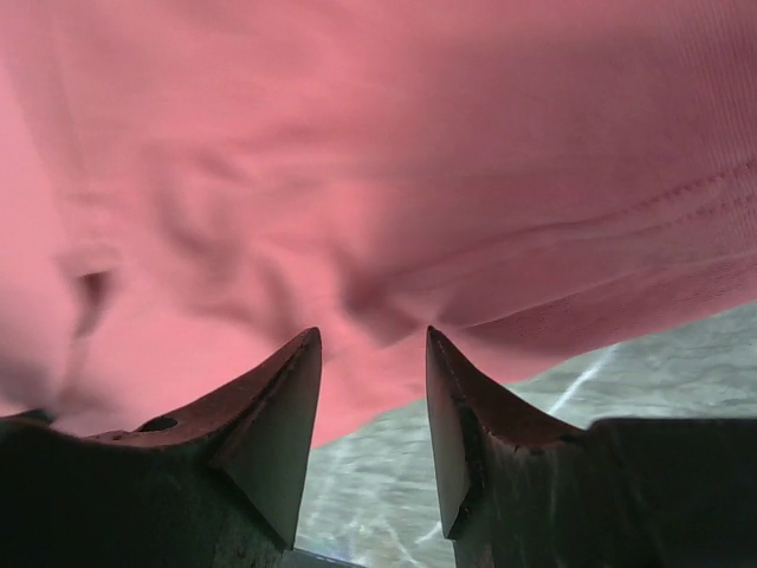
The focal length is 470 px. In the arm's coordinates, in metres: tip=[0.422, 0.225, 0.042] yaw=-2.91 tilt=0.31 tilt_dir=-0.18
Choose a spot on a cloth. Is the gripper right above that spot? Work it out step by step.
Cloth: pixel (518, 176)
Where the gripper would land: (391, 293)
Offset right in the picture ≈ 0.034 m
Offset up in the picture ≈ 0.049 m
Picture right, in the arm's axes = (cos(yaw), sin(yaw)) = (cos(-2.91), sin(-2.91)) = (-0.973, -0.230)
Picture up, in the arm's axes = (-sin(yaw), cos(yaw)) = (0.230, -0.973)
Move = offset right × picture right + offset up × picture up = 0.034 × (-0.973, -0.230) + 0.049 × (0.230, -0.973) = (-0.022, -0.055) m
Goal = tip + move = (0.422, 0.225) + (-0.022, -0.055) = (0.400, 0.170) m
Length of the move = √((-0.022)² + (-0.055)²) = 0.059 m
Lined up (within 0.02 m)? 0.059 ≥ 0.02, so no
